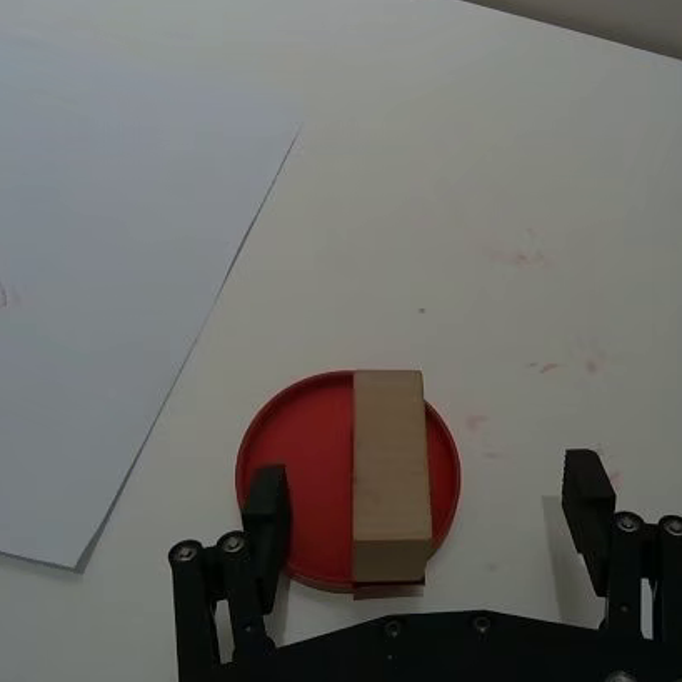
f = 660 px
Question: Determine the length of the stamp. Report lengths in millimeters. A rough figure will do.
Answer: 56 mm

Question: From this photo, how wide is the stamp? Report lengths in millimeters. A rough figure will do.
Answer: 19 mm

